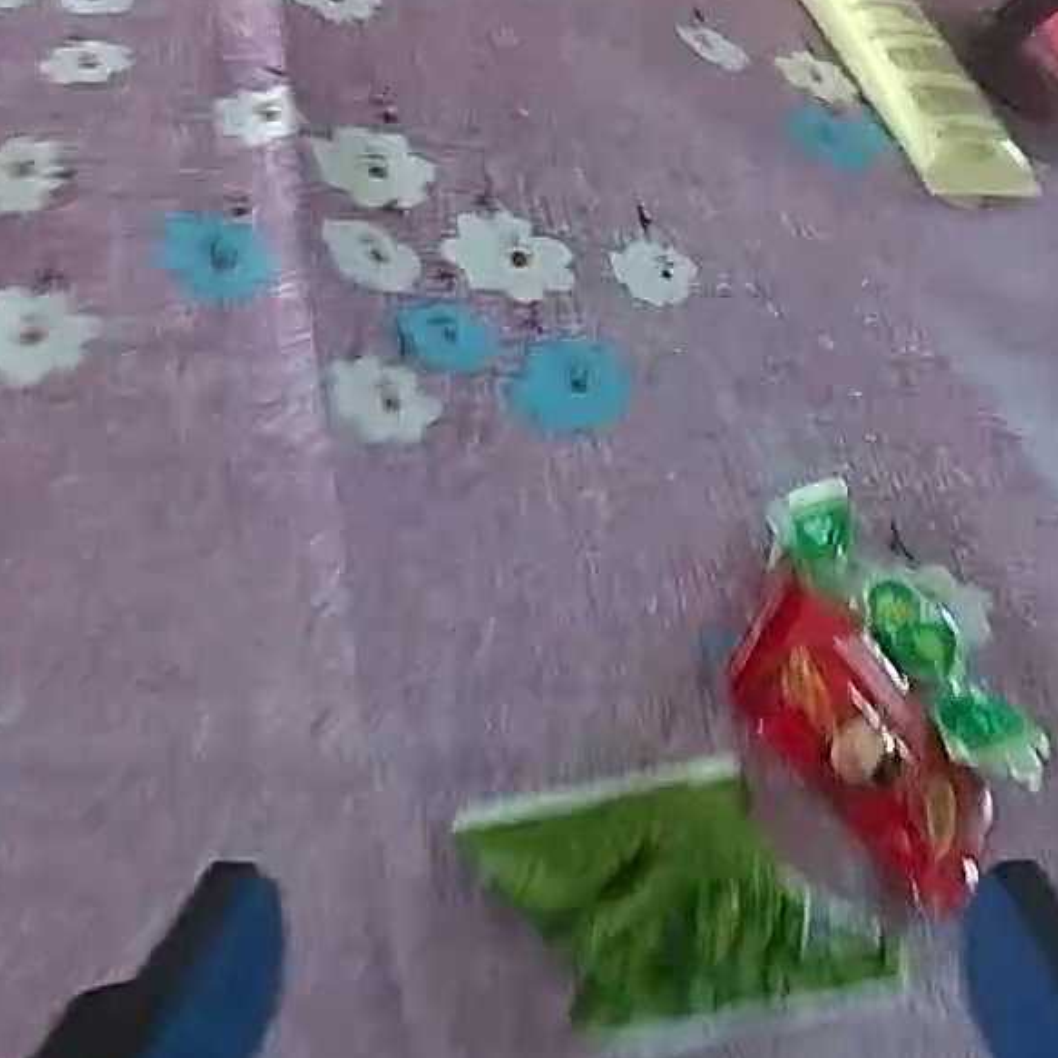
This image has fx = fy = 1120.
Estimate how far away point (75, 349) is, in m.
0.178
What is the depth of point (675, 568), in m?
0.208
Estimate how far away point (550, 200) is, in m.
0.236
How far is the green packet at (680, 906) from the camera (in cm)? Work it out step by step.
True size: about 4.1 cm
Edges: (653, 770), (703, 1019)
Apparent size = sqrt((703 - 653)^2 + (1019 - 770)^2) = 254 px
Depth = focal length * true size / apparent size = 1120 * 4.1 / 254 = 18.1 cm
